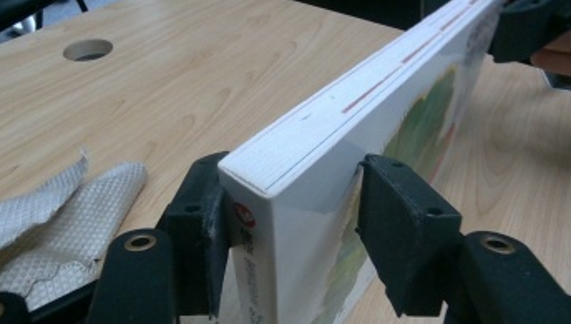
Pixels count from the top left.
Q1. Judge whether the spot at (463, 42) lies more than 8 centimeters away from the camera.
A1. yes

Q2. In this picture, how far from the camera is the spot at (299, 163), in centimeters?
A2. 7.8 centimeters

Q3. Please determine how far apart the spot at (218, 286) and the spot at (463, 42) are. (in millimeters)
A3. 142 millimeters

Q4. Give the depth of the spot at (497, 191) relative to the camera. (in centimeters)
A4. 25.5 centimeters

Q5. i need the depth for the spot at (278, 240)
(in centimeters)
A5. 7.8 centimeters

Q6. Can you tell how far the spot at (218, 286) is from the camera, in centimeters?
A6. 7.9 centimeters

